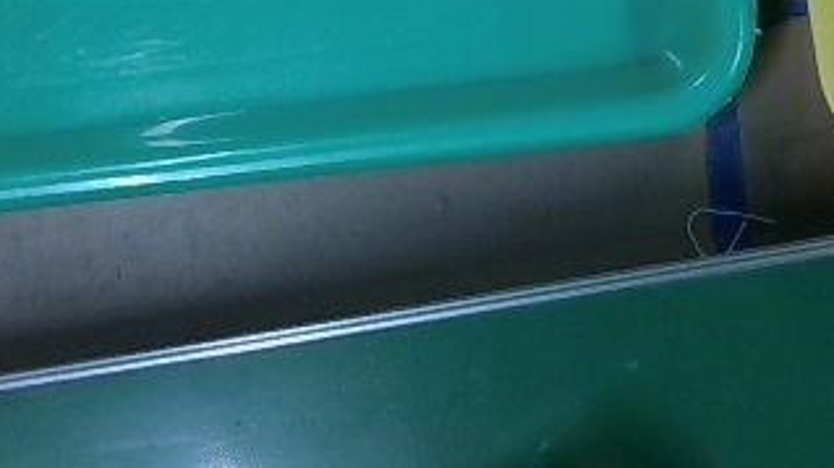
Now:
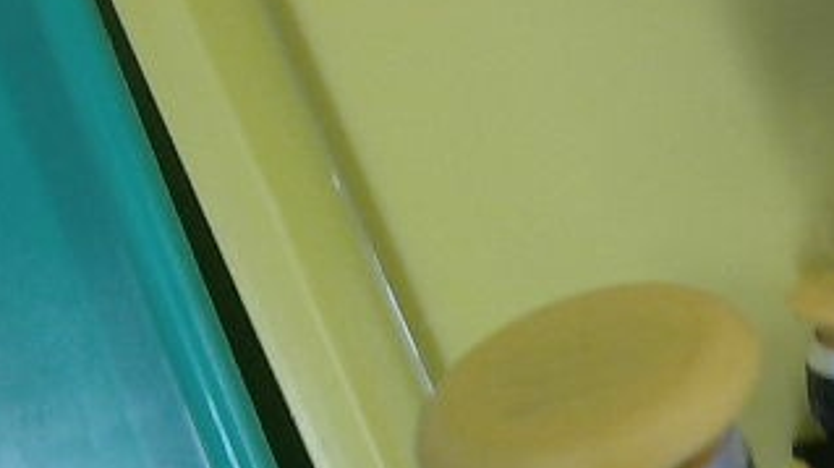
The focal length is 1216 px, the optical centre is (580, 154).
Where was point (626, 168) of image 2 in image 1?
out of view
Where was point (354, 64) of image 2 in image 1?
out of view
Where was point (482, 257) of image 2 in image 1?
out of view
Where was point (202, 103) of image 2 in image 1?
out of view
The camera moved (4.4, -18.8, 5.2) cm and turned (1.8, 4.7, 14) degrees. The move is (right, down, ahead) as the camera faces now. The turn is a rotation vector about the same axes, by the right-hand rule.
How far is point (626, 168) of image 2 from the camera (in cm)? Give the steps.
Same point in image 1: out of view, so can't triangulate
Depth ≈ 29.1 cm
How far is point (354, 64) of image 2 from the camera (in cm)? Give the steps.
Same point in image 1: out of view, so can't triangulate
Depth ≈ 28.8 cm
